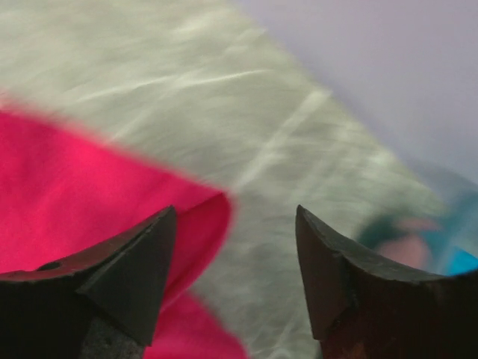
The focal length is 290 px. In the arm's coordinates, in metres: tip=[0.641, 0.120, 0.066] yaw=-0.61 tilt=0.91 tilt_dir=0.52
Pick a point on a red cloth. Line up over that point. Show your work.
Red cloth: pixel (73, 192)
Spot straight below the gripper: (215, 206)
Offset right in the image ≈ -0.073 m
Offset up in the image ≈ 0.011 m
Image right, in the arm's axes = (cos(yaw), sin(yaw)) = (cos(-0.61), sin(-0.61)) = (0.820, -0.573)
Image up, in the arm's axes = (-sin(yaw), cos(yaw)) = (0.573, 0.820)
Move = offset right × image right + offset up × image up = -0.073 × (0.820, -0.573) + 0.011 × (0.573, 0.820) = (-0.054, 0.051) m
New position = tip + move = (0.641, 0.120) + (-0.054, 0.051) = (0.587, 0.171) m
Distance to move = √((-0.054)² + 0.051²) = 0.074 m
Lined up before the move (within 0.02 m)? 0.074 ≥ 0.02, so no
